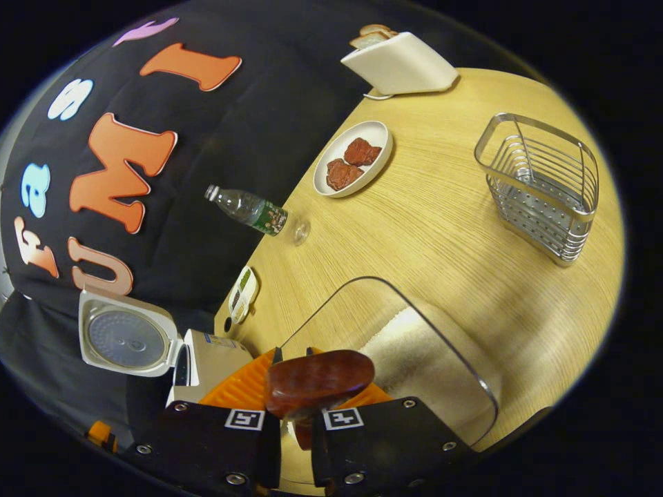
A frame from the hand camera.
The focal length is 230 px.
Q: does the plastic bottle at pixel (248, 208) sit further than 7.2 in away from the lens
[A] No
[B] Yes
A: B
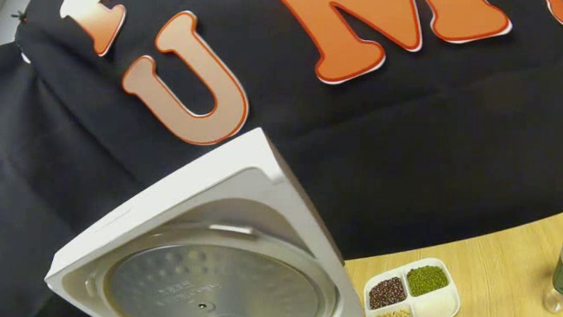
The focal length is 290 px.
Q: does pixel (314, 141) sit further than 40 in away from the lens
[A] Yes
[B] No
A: B
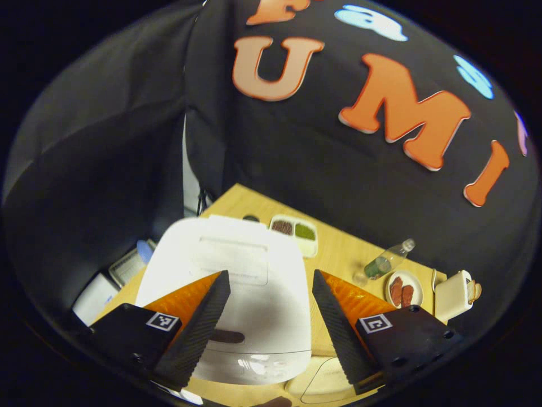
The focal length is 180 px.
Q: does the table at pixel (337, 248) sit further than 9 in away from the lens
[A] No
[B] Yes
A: B
